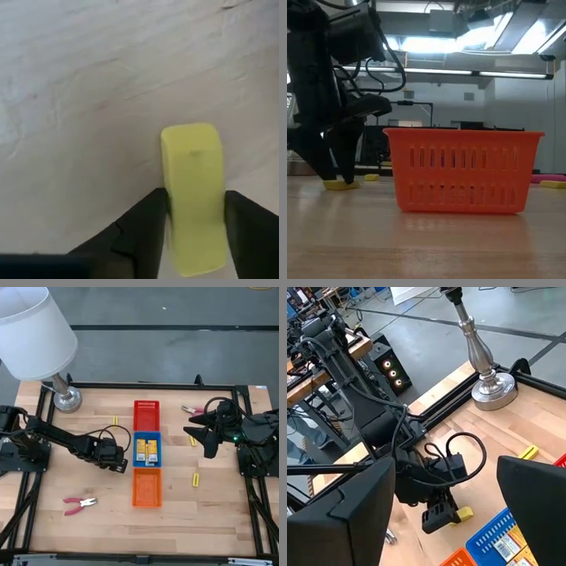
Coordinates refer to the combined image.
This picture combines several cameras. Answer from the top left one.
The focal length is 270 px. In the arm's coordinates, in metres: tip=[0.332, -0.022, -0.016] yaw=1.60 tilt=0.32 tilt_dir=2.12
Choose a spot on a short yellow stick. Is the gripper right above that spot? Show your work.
Short yellow stick: at (191, 181)
Where the gripper would land: (193, 201)
Offset right in the image ~ -0.005 m
Offset up in the image ~ 0.011 m
Image right, in the arm's axes = (cos(yaw), sin(yaw)) = (cos(1.60), sin(1.60)) = (-0.029, 1.000)
Image up, in the arm's axes = (-sin(yaw), cos(yaw)) = (-1.000, -0.029)
Move = offset right * image right + offset up * image up = -0.005 * (-0.029, 1.000) + 0.011 * (-1.000, -0.029) = (-0.011, -0.005) m
New position = tip + move = (0.332, -0.022) + (-0.011, -0.005) = (0.321, -0.027) m
Distance to move = sqrt((-0.011)**2 + (-0.005)**2) = 0.012 m
Lined up (within 0.02 m)? 0.012 < 0.02, so yes
